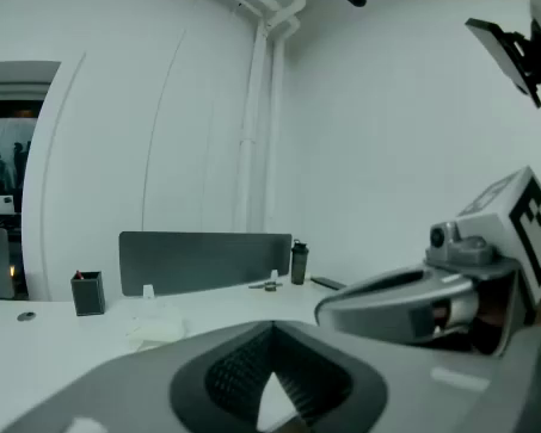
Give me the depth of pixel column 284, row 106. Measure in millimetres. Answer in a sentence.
The depth is 1250 mm.
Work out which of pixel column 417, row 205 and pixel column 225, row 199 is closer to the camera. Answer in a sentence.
Pixel column 417, row 205 is nearer.
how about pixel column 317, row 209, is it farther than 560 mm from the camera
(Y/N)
Y.
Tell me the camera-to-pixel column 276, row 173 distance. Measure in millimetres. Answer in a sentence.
I'd estimate 1171 mm.
